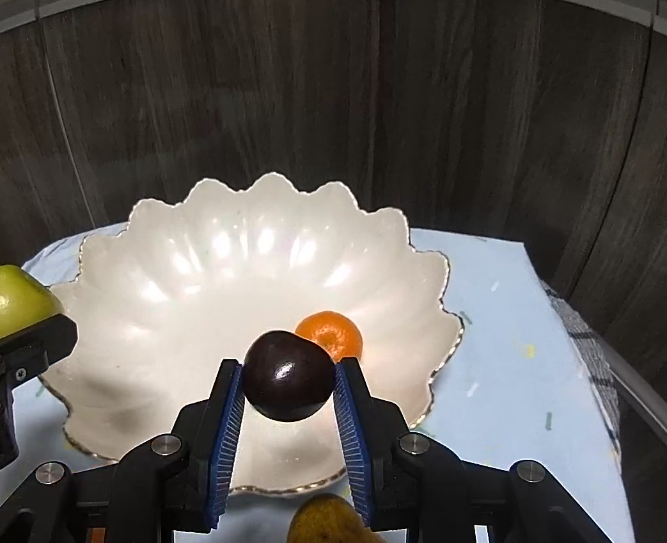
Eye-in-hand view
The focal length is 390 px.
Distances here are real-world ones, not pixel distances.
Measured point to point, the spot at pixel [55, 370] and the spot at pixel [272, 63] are four hundred twenty-seven millimetres apart.
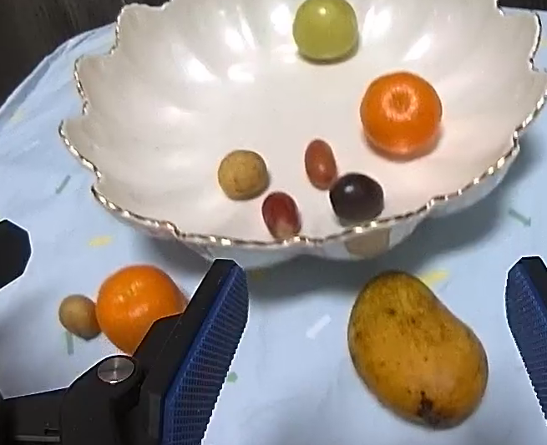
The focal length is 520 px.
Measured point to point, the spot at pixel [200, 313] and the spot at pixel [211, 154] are two hundred twenty-seven millimetres apart.
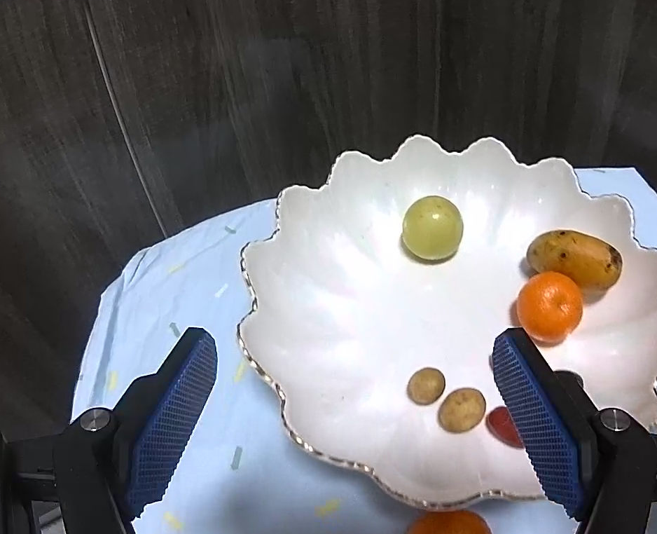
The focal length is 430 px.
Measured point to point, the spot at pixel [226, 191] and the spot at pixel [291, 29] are one hundred eighty-seven millimetres apart.
